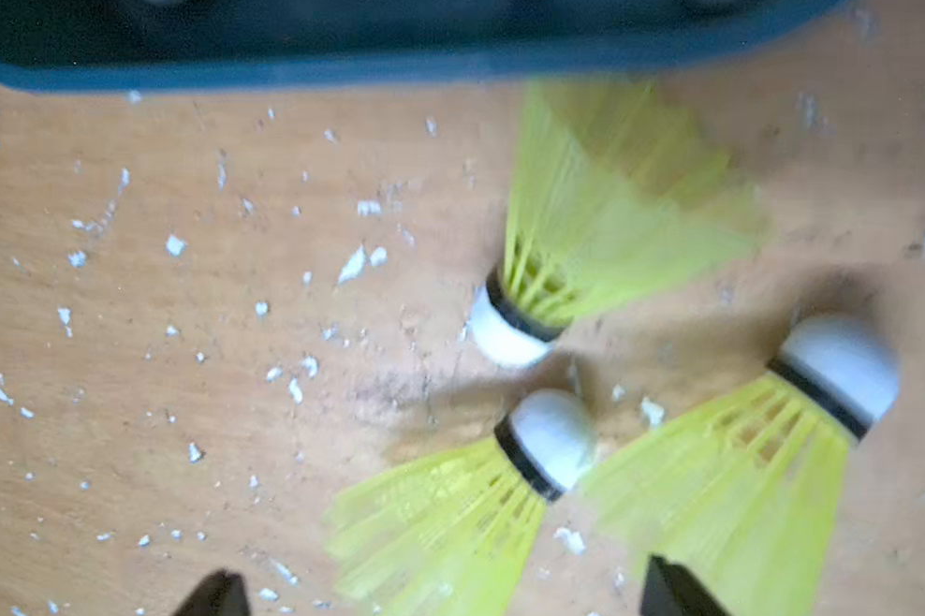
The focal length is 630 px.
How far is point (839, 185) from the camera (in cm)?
16.0
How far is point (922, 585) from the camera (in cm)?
17.1
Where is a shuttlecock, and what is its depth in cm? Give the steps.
Position in the image: (433, 529)
Endpoints: (373, 478), (525, 561)
Span in pixels = √((525 - 373)² + (561 - 478)²) = 173 px
Real span ≈ 5.3 cm
Distance from the camera = focal length · real span / span in pixels = 630 · 5.3 / 173 = 19.3 cm
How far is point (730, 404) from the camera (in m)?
0.16
